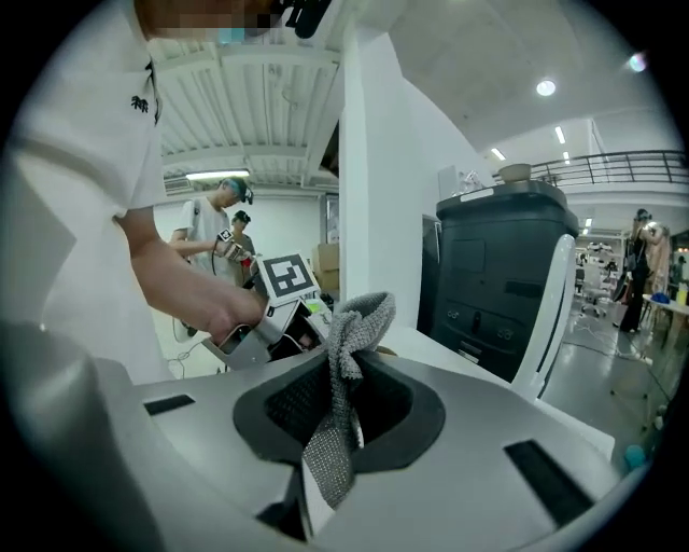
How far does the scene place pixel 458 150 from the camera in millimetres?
1817

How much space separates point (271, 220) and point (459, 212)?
11.102 ft

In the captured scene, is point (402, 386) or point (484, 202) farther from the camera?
point (484, 202)

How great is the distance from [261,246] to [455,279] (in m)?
3.39

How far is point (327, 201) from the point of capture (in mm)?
2382

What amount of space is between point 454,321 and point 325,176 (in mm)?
3303

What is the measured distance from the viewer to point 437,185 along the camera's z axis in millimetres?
1773

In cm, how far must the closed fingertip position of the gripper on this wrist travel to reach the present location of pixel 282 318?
8.5

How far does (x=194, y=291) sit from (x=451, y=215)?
2.685 ft

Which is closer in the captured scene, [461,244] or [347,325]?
[347,325]

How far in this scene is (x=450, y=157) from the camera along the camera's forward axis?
1.78 m

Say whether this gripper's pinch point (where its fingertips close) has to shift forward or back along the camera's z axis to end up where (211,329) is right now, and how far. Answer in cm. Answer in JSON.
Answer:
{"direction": "forward", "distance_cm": 4.0}

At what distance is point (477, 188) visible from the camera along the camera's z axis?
507mm

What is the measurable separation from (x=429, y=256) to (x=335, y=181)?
2.96 meters

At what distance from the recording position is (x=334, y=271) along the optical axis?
68.27 inches

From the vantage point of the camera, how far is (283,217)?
3246 millimetres

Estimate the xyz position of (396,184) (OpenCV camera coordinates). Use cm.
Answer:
(18.8, -31.2, 53.4)

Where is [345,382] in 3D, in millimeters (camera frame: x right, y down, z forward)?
(0, 67, 89)

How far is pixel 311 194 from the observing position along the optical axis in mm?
3329

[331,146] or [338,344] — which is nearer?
[338,344]

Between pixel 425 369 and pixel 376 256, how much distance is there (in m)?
0.49

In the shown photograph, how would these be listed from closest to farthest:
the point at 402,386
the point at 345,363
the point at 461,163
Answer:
1. the point at 402,386
2. the point at 345,363
3. the point at 461,163

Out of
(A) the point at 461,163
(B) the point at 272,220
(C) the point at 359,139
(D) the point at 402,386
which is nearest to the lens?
(D) the point at 402,386

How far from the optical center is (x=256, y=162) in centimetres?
243.8

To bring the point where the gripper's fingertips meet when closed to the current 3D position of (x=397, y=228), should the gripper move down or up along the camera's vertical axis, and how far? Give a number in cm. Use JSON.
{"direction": "up", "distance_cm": 20.8}

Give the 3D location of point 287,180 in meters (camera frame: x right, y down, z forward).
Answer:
(-1.228, -1.988, 3.206)

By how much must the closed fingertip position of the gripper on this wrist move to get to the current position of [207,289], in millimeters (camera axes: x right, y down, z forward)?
(-141, -34, 40)
